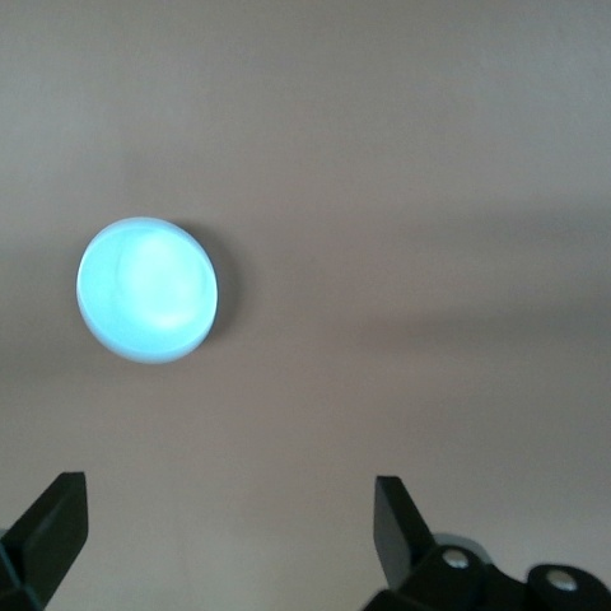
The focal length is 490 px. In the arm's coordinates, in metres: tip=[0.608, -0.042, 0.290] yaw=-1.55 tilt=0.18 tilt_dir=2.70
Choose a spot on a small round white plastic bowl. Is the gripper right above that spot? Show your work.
Small round white plastic bowl: at (147, 279)
Going straight down, the gripper lands at: (279, 283)
Offset right in the image ~ -0.120 m
Offset up in the image ~ 0.004 m
Image right, in the arm's axes = (cos(yaw), sin(yaw)) = (cos(-1.55), sin(-1.55)) = (0.021, -1.000)
Image up, in the arm's axes = (-sin(yaw), cos(yaw)) = (1.000, 0.021)
Move = offset right * image right + offset up * image up = -0.120 * (0.021, -1.000) + 0.004 * (1.000, 0.021) = (0.001, 0.120) m
New position = tip + move = (0.608, -0.042) + (0.001, 0.120) = (0.609, 0.078) m
Distance to move = sqrt(0.001**2 + 0.120**2) = 0.120 m
Lined up (within 0.02 m)? 0.120 >= 0.02, so no
